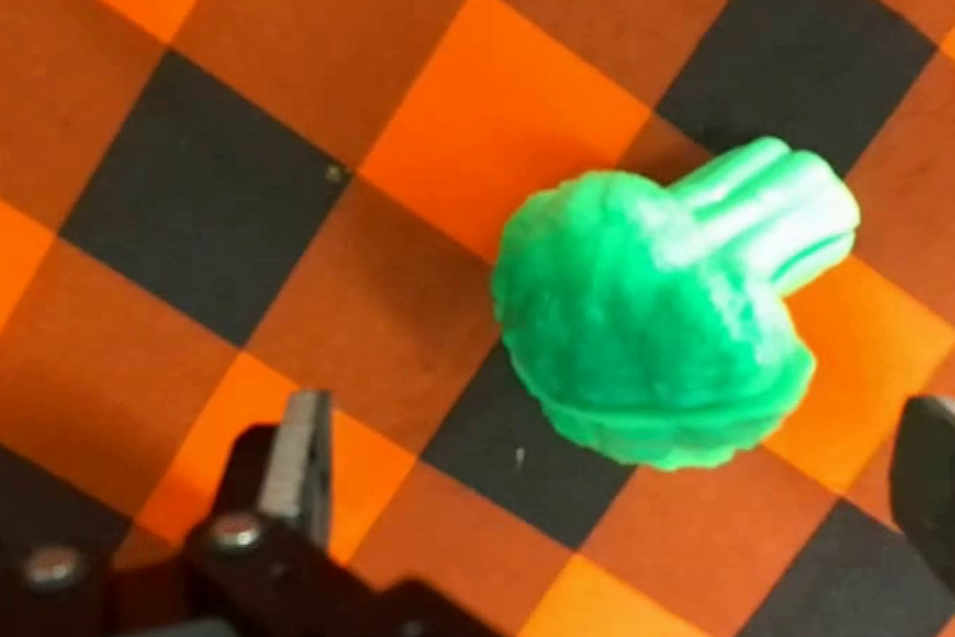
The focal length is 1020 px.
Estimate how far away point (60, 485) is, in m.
0.201
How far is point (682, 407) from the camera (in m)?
0.169
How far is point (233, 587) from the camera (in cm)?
10.7
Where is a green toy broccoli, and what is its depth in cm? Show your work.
Location: (647, 274)
Endpoints: (661, 185), (717, 463)
Apparent size = √((717 − 661)² + (463 − 185)²) = 284 px
Physical size ≈ 4.9 cm
Depth = focal length × physical size ÷ apparent size = 1020 × 4.9 ÷ 284 = 17.6 cm
